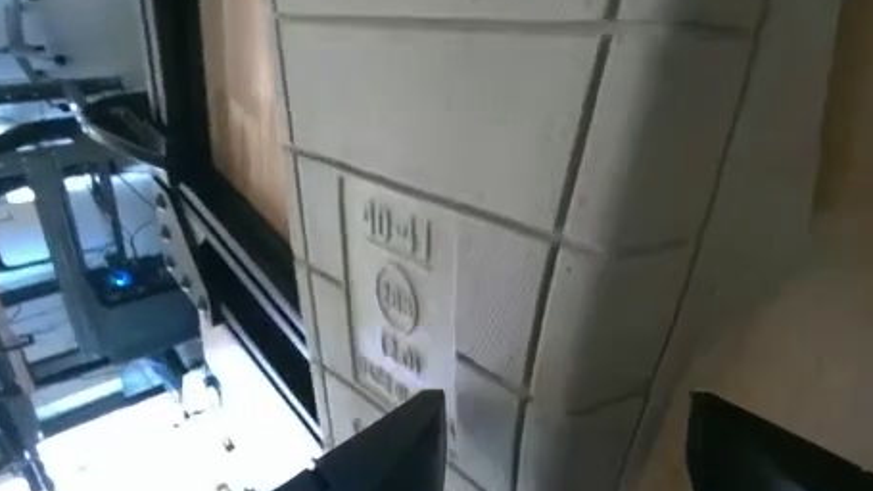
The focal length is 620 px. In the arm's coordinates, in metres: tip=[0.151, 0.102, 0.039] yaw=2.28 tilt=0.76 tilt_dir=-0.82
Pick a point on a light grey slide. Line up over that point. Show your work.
Light grey slide: pixel (524, 284)
Going straight down, the gripper lands at: (567, 417)
Gap right in the image ≈ 0.000 m
Gap up in the image ≈ 0.028 m
Image right, in the arm's axes = (cos(yaw), sin(yaw)) = (cos(2.28), sin(2.28)) = (-0.651, 0.759)
Image up, in the arm's axes = (-sin(yaw), cos(yaw)) = (-0.759, -0.651)
Move = gap right × image right + gap up × image up = 0.000 × (-0.651, 0.759) + 0.028 × (-0.759, -0.651) = (-0.021, -0.018) m
Goal = tip + move = (0.151, 0.102) + (-0.021, -0.018) = (0.130, 0.084) m
Distance to move = √((-0.021)² + (-0.018)²) = 0.028 m
Already lined up (within 0.02 m)? 0.028 ≥ 0.02, so no
